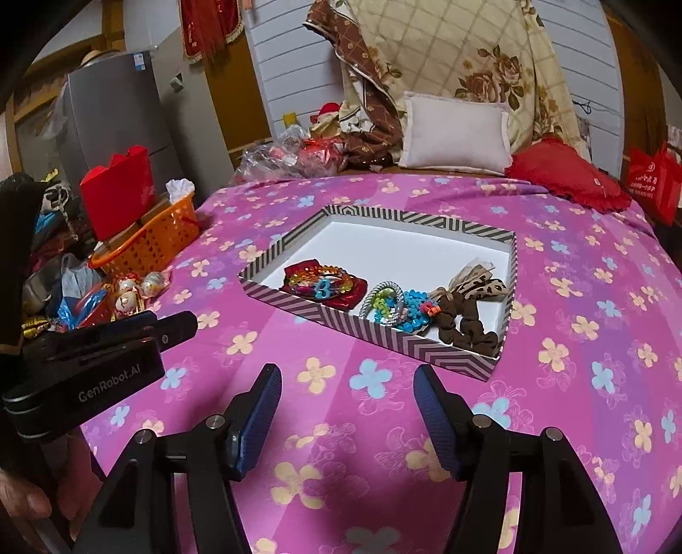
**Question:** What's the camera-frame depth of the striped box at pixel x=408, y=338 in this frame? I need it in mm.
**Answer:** 221 millimetres.

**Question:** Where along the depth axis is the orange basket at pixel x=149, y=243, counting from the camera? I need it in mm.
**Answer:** 469 millimetres.

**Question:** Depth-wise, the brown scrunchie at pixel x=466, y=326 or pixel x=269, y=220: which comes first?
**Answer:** The brown scrunchie at pixel x=466, y=326.

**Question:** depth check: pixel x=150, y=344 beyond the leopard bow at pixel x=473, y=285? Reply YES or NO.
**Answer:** NO.

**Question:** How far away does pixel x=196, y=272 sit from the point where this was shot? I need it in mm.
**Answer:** 450 millimetres.

